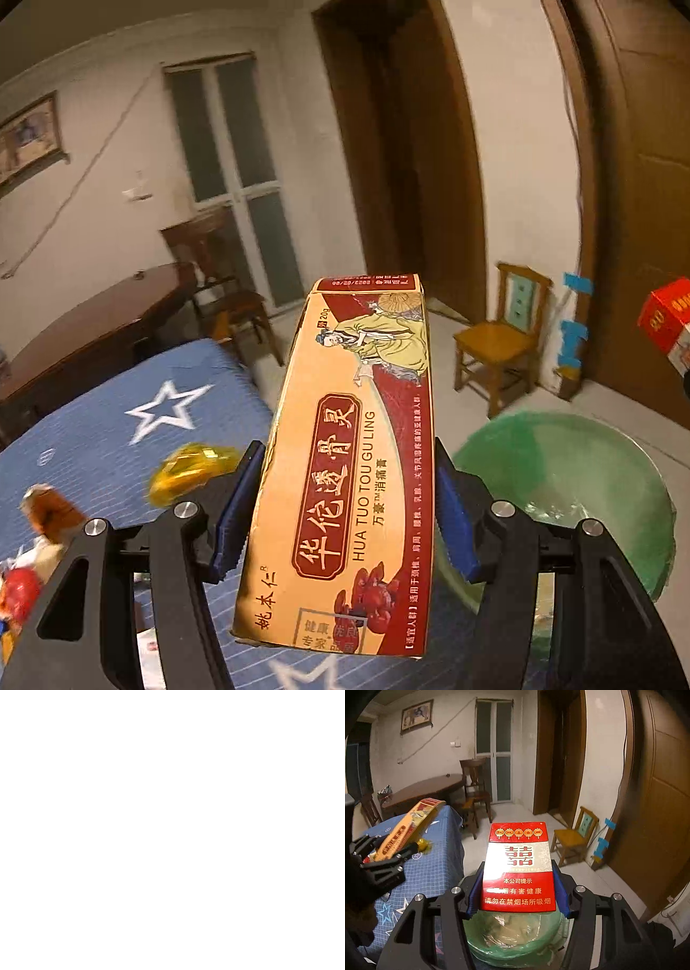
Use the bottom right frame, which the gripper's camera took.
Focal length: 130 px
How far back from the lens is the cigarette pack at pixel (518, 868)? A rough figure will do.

That's 10 cm.

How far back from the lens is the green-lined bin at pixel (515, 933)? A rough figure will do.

That's 26 cm.

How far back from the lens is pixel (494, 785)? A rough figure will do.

That's 219 cm.

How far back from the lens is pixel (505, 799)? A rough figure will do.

That's 240 cm.

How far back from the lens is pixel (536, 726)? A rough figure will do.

That's 136 cm.

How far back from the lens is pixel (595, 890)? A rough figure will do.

That's 91 cm.

